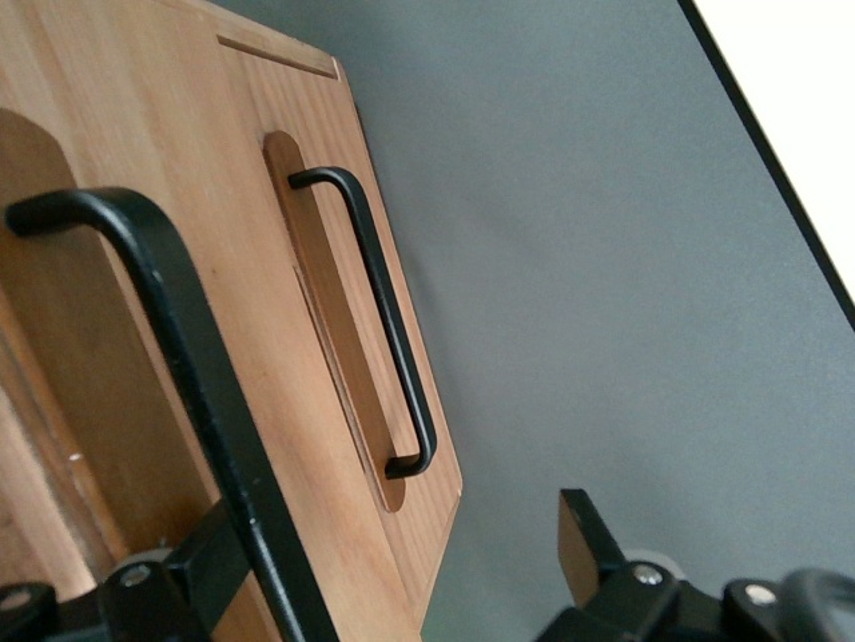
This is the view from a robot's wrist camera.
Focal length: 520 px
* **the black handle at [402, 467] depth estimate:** 11.1 in.
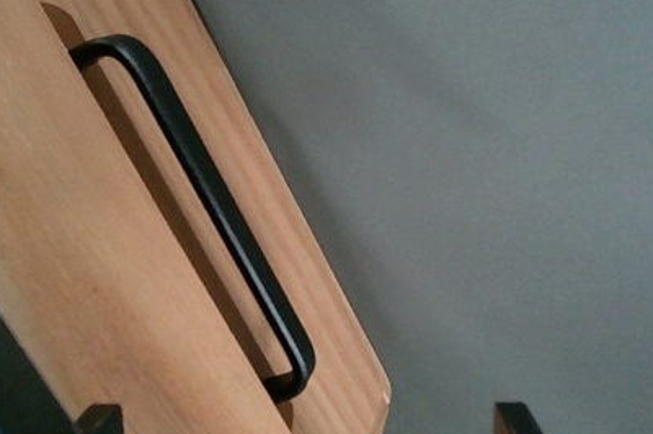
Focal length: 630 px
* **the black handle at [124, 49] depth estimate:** 9.4 in.
